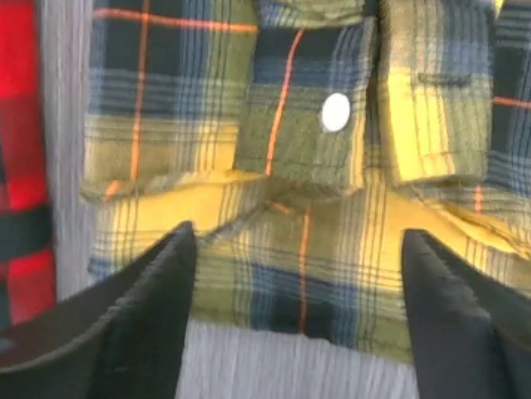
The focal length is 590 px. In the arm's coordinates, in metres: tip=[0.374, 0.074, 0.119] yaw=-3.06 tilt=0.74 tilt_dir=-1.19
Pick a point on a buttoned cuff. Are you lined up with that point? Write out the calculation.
Buttoned cuff: pixel (302, 133)
Where the gripper would land if lowered straight down: (346, 192)
Error right in the image ≈ -0.015 m
Error up in the image ≈ 0.019 m
Image right, in the arm's axes = (cos(yaw), sin(yaw)) = (cos(-3.06), sin(-3.06)) = (-0.997, -0.082)
Image up, in the arm's axes = (-sin(yaw), cos(yaw)) = (0.082, -0.997)
Move = error right * image right + error up * image up = -0.015 * (-0.997, -0.082) + 0.019 * (0.082, -0.997) = (0.017, -0.018) m
Target = tip + move = (0.374, 0.074) + (0.017, -0.018) = (0.391, 0.056) m
Distance to move = sqrt(0.017^2 + (-0.018)^2) = 0.025 m
Lined up (within 0.02 m)? 0.025 >= 0.02, so no
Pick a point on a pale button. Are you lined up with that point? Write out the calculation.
Pale button: pixel (335, 113)
Where the gripper would land if lowered straight down: (346, 192)
Error right in the image ≈ -0.004 m
Error up in the image ≈ 0.026 m
Image right, in the arm's axes = (cos(yaw), sin(yaw)) = (cos(-3.06), sin(-3.06)) = (-0.997, -0.082)
Image up, in the arm's axes = (-sin(yaw), cos(yaw)) = (0.082, -0.997)
Move = error right * image right + error up * image up = -0.004 * (-0.997, -0.082) + 0.026 * (0.082, -0.997) = (0.006, -0.026) m
Target = tip + move = (0.374, 0.074) + (0.006, -0.026) = (0.380, 0.048) m
Distance to move = sqrt(0.006^2 + (-0.026)^2) = 0.027 m
Lined up (within 0.02 m)? 0.027 >= 0.02, so no
